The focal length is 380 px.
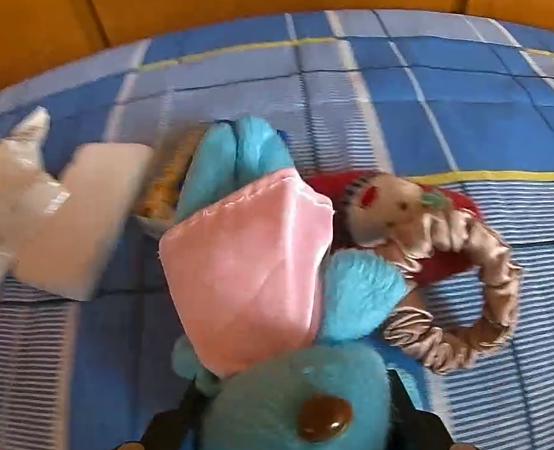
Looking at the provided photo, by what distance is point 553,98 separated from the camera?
0.233 m

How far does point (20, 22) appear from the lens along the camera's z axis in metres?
0.296

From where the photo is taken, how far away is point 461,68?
0.836 feet

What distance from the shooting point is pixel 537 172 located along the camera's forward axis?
193mm

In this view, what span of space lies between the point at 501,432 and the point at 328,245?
0.357ft

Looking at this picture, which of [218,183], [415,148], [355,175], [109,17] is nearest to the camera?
[218,183]

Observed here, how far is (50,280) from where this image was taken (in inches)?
6.83

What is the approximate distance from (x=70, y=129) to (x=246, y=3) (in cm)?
20.4

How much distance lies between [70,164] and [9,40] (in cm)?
25.3

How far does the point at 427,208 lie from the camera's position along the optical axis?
13.6 cm

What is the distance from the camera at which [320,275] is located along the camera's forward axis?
10.8cm

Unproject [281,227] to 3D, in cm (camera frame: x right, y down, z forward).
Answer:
(0.1, 0.1, 10.5)

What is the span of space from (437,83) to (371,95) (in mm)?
54

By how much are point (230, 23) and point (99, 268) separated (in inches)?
10.02

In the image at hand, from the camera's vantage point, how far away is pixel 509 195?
0.610 ft

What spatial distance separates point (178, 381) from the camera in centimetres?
15.0

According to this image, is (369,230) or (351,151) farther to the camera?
(351,151)

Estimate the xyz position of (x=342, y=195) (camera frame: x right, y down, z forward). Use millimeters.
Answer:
(28, -13, 164)

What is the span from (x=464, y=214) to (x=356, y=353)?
0.071m

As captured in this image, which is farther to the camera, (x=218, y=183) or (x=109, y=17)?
(x=109, y=17)

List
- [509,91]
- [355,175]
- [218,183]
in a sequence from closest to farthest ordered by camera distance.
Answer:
[218,183]
[355,175]
[509,91]

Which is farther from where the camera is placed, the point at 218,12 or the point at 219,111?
the point at 218,12

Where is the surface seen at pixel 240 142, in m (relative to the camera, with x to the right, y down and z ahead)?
(-0.014, -0.031, 0.141)
